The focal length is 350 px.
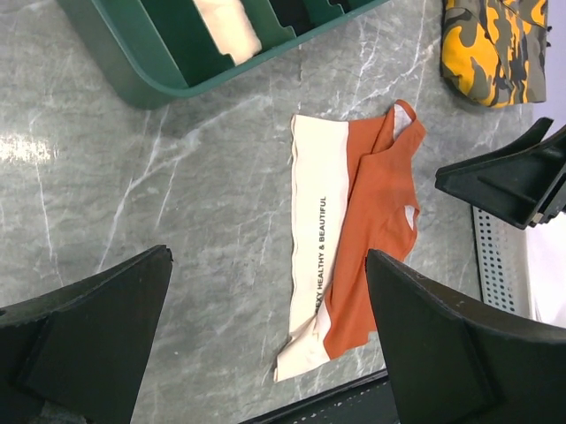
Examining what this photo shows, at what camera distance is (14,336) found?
6.3cm

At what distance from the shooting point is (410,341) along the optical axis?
0.10 m

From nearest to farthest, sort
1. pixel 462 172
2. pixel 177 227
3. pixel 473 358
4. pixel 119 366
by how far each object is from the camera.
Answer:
pixel 473 358, pixel 119 366, pixel 177 227, pixel 462 172

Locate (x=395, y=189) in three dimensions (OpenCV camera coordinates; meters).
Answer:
(0.145, -0.032, 0.441)

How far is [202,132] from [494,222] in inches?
17.98

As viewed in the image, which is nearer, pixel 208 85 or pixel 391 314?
pixel 391 314

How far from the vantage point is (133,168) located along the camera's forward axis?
0.27 metres

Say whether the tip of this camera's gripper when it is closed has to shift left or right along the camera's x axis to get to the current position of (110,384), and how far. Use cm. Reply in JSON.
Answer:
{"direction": "left", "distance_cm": 4.3}

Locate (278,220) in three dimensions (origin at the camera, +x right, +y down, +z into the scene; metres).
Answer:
(-0.004, 0.006, 0.343)

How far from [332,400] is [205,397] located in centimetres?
16.1

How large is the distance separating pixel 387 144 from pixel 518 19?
1.209 ft

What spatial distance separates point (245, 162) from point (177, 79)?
0.297 feet

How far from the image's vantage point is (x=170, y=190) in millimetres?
282

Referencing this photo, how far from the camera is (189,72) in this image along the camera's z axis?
27.2 cm

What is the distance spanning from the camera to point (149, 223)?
0.27 m

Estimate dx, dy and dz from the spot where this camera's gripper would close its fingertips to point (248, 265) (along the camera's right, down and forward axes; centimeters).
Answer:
(-2.5, 3.0, 17.7)

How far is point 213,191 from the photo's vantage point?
0.996 ft

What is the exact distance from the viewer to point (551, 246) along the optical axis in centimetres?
51.9

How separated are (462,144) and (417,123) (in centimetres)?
14.7

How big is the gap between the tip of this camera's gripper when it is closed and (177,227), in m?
0.16

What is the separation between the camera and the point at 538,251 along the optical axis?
0.49 m

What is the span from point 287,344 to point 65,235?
0.23 meters

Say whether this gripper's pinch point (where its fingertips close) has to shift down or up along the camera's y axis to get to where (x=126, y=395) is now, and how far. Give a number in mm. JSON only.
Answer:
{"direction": "down", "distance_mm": 40}

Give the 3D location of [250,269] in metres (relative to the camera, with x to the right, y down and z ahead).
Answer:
(-0.029, 0.052, 0.327)

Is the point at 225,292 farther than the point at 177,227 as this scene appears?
Yes

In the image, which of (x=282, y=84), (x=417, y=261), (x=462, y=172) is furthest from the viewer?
(x=417, y=261)

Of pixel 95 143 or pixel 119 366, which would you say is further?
pixel 95 143
